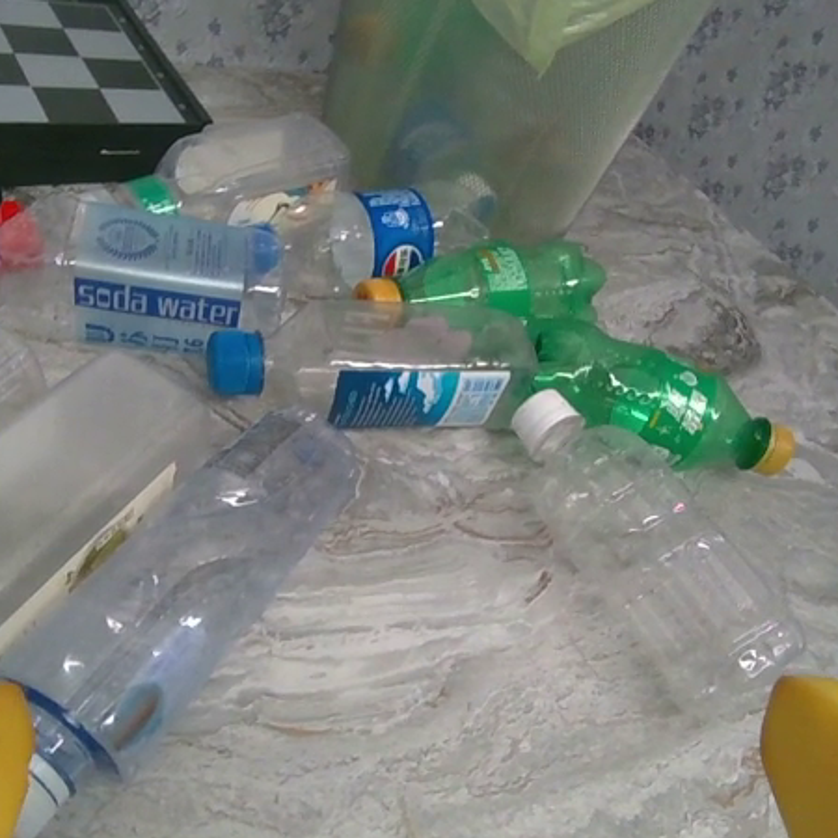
Q: From the middle of the image, which direction, left or right, should a sideways sweep go so that it reaches the border having never met the green bottle @ [550, 280]?
(A) right
(B) left
A: B
Q: To make the labelled bottle @ [364, 364] bump the green bottle @ [550, 280] by a sideways shove, should the shove go leftward or rightward, as the camera sees it?
(A) leftward
(B) rightward
A: B
Q: Which way, left or right, is the wrong direction to pan the camera to centre the blue-labelled bottle @ [73, 270]?
(A) right
(B) left
A: A
Q: After trading the spots of the labelled bottle @ [364, 364] and the blue-labelled bottle @ [73, 270], which way would the blue-labelled bottle @ [73, 270] have moved in the picture, right or left?
(A) left
(B) right
A: B
